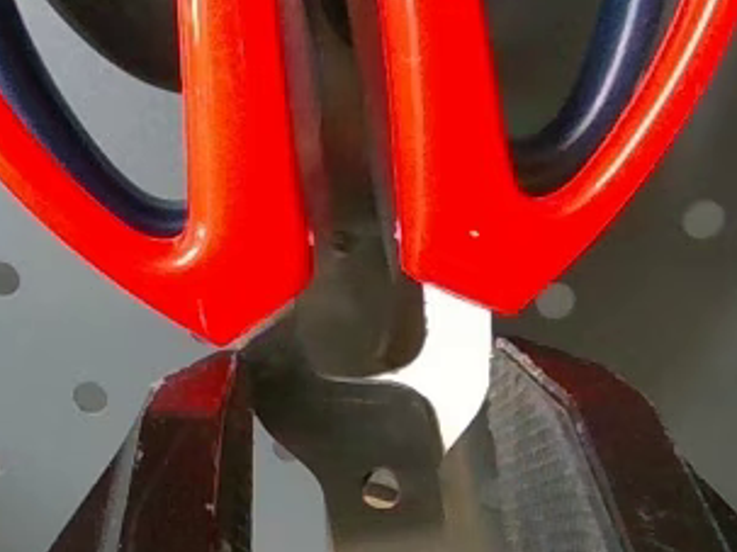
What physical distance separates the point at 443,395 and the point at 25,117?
2.02 inches

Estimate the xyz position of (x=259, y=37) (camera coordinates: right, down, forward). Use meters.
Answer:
(-0.009, -0.020, 0.079)

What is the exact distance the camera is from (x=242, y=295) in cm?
8.9

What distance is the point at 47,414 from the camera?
17.9cm

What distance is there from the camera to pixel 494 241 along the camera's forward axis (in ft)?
0.289

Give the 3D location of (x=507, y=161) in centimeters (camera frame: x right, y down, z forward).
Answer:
(1.2, -1.0, 8.7)

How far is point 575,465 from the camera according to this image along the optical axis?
0.077m

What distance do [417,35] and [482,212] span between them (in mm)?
17

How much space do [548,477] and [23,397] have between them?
125mm

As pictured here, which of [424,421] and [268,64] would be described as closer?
[268,64]

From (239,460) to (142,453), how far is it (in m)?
0.010

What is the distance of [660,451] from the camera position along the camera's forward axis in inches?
3.03

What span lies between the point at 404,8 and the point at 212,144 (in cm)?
2.0

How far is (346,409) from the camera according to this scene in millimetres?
105

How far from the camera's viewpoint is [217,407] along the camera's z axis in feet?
0.270

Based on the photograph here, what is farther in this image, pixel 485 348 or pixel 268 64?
pixel 485 348

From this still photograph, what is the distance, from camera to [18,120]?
8.3 centimetres

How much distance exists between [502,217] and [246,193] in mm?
23

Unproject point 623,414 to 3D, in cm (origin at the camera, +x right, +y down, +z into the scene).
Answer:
(2.1, 1.2, 8.2)

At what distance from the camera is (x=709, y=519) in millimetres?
71
